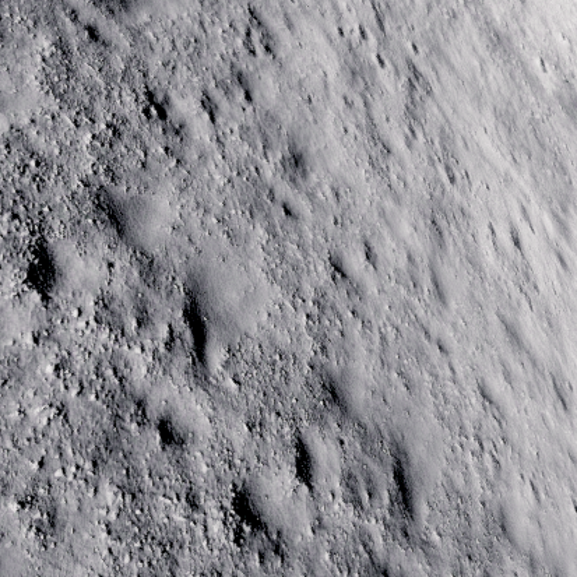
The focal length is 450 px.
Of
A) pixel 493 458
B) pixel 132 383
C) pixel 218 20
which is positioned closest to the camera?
pixel 132 383

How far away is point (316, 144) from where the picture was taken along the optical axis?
8905 mm

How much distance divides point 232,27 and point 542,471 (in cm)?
1086

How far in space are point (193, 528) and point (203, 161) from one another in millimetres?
4942

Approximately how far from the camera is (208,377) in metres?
5.82

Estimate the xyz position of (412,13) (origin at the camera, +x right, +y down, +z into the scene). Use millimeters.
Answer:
(4081, -9090, 13981)

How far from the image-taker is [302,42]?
9915 millimetres

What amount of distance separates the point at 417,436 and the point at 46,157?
7.04 m

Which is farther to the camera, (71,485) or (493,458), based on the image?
(493,458)

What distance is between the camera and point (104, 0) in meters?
6.66

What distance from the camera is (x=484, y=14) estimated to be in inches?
655

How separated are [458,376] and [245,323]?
4.89m

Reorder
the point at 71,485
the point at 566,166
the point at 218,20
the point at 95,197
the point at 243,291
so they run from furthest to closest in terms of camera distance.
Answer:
the point at 566,166, the point at 218,20, the point at 243,291, the point at 95,197, the point at 71,485

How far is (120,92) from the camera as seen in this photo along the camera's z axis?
20.7 ft

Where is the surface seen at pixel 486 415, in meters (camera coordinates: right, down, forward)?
(3.81, 2.40, 9.20)

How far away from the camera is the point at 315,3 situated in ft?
35.6

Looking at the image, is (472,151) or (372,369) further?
(472,151)

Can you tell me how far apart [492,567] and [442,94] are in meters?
11.6

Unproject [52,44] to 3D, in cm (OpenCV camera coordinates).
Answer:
(-336, -347, 584)

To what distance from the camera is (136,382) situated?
5.22 m

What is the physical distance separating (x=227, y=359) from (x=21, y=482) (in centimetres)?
259

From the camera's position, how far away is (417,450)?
306 inches

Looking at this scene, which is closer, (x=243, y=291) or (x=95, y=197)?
(x=95, y=197)
